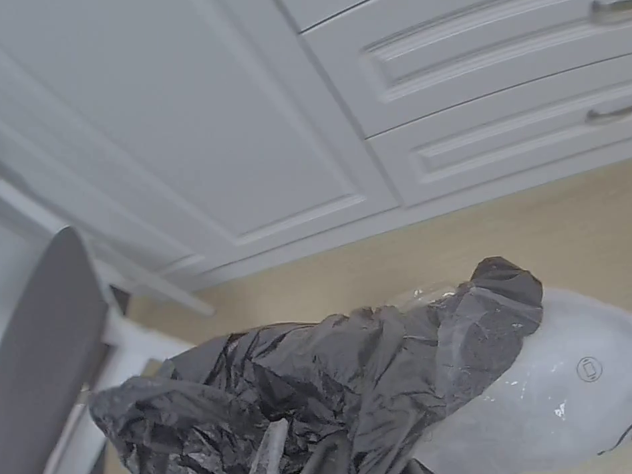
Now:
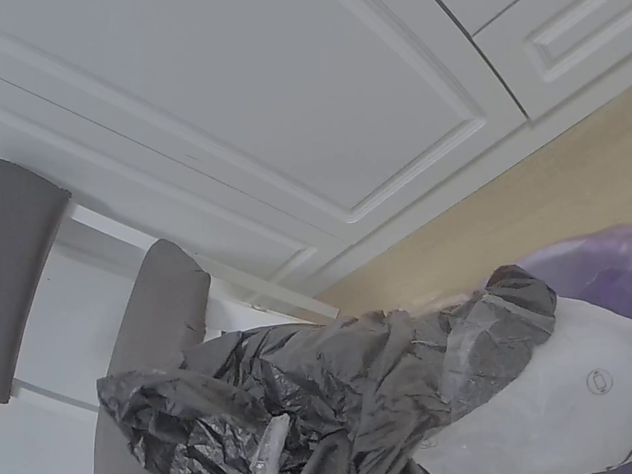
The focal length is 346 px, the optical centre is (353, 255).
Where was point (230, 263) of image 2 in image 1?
[123, 252]
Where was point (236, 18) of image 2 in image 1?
[173, 75]
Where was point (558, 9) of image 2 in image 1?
[445, 134]
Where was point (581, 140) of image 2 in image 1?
[442, 229]
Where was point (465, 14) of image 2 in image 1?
[363, 121]
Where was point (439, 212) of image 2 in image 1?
[314, 251]
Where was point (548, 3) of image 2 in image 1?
[437, 127]
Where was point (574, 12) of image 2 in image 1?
[459, 138]
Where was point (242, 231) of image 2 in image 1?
[141, 230]
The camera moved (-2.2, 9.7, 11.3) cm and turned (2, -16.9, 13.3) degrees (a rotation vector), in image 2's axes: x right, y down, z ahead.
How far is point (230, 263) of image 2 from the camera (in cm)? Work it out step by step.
In image 1: (123, 252)
Lens distortion: too large to triangulate
Depth by eye ≈ 71.3 cm
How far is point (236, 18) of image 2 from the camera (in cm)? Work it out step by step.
In image 1: (173, 75)
Lens distortion: too large to triangulate
Depth by eye ≈ 33.1 cm
